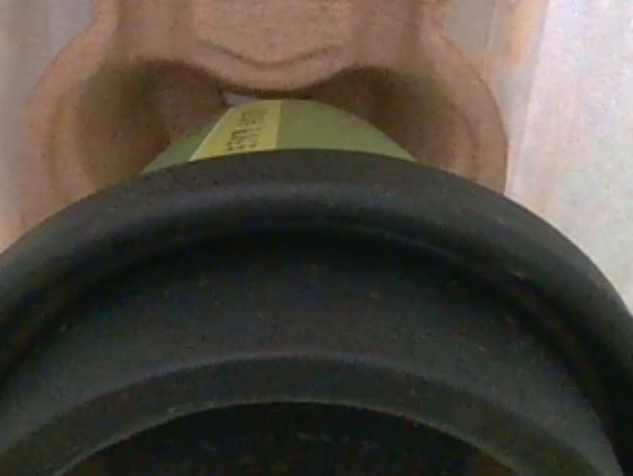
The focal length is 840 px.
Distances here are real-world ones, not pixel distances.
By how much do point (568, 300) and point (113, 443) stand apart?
0.140 ft

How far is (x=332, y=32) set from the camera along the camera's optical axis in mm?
172

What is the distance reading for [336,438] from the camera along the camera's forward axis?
69mm

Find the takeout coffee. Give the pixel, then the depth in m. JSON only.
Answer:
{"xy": [287, 381], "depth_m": 0.063}

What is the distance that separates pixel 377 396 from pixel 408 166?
25mm

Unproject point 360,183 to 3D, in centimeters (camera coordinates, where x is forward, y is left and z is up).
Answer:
(7.3, -0.4, 0.5)

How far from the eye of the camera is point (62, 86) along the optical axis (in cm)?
16.8

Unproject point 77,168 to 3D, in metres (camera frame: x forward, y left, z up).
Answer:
(0.176, 0.051, 0.015)

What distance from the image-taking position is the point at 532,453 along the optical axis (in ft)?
0.216

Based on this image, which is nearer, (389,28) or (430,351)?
(430,351)

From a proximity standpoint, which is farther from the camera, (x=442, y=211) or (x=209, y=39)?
(x=209, y=39)

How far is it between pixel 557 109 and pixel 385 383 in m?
0.117

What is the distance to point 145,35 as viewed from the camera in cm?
17.2

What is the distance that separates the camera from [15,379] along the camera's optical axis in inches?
2.92

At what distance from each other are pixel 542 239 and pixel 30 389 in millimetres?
48

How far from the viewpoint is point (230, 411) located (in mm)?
68

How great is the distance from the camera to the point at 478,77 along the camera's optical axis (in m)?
0.181
